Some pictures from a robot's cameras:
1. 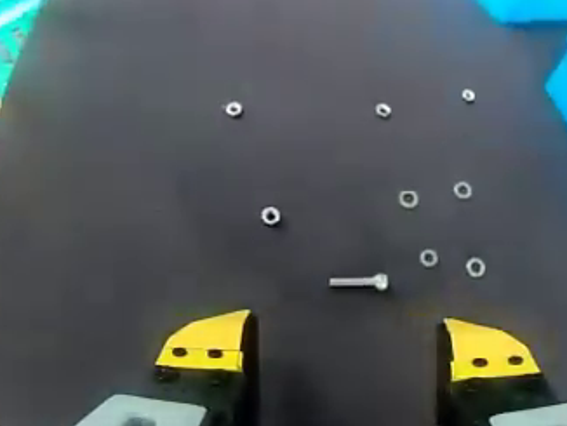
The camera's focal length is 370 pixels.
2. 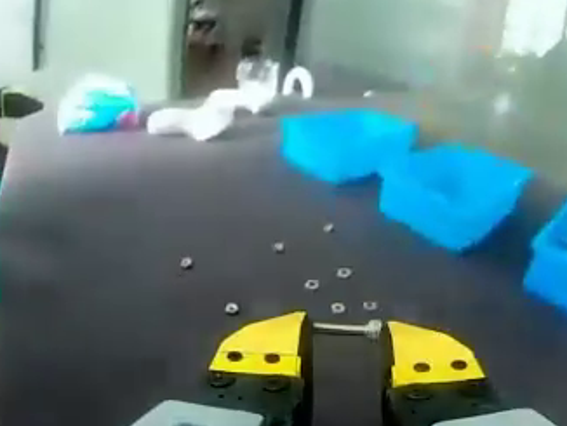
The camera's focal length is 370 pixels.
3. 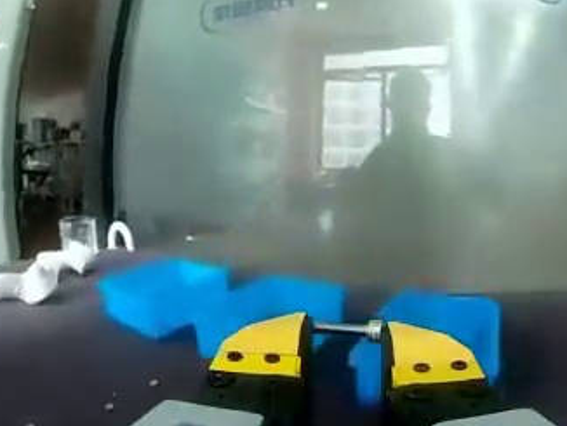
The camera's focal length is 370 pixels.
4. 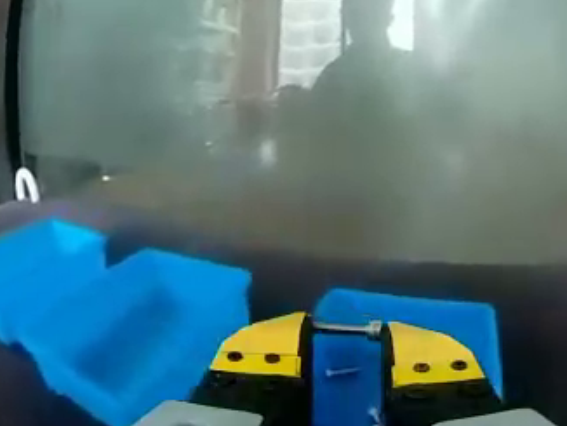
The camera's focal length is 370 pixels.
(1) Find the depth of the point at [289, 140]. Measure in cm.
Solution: 42.2 centimeters
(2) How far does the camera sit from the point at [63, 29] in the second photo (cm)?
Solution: 130.2 centimeters
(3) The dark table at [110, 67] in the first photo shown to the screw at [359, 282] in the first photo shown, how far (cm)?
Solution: 19.6 centimeters
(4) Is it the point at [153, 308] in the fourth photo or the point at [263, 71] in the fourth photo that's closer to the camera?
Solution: the point at [153, 308] in the fourth photo
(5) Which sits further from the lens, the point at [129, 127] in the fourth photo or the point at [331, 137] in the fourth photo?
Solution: the point at [129, 127] in the fourth photo
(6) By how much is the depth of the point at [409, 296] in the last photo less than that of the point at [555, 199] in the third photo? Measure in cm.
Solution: 10.8 centimeters
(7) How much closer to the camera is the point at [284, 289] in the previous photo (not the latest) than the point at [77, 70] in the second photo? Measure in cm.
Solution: 95.1 centimeters
